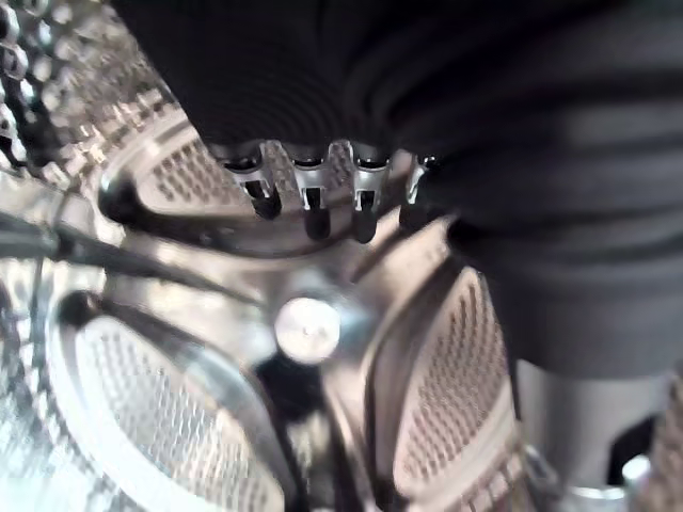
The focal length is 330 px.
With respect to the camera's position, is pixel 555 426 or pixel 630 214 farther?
pixel 555 426

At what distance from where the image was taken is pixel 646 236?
4.9 centimetres

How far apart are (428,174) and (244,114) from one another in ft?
0.166

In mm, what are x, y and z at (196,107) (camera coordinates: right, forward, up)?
(-37, 81, 41)

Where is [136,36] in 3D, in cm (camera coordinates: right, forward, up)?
(-4.1, 6.4, 4.7)

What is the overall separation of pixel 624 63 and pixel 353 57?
42mm

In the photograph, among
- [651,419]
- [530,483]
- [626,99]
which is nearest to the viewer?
[626,99]

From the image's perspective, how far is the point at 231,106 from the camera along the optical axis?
8.2 centimetres

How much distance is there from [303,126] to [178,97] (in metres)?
0.030

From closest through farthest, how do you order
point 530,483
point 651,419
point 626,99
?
point 626,99
point 651,419
point 530,483

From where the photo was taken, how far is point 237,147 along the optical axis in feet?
0.325

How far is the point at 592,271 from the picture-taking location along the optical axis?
0.172 feet

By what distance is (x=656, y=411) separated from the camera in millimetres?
64

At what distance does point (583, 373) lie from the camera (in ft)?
0.204

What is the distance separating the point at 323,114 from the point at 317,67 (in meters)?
0.014

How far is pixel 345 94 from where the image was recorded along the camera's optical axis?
2.94 inches

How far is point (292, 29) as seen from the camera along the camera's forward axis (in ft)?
0.201

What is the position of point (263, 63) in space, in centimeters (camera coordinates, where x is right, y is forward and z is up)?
(-1.8, 7.1, 4.5)

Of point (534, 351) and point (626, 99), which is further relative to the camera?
point (534, 351)

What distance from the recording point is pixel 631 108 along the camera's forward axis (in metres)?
0.042

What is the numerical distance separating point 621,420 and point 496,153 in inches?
2.26

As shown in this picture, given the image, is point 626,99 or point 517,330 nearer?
point 626,99
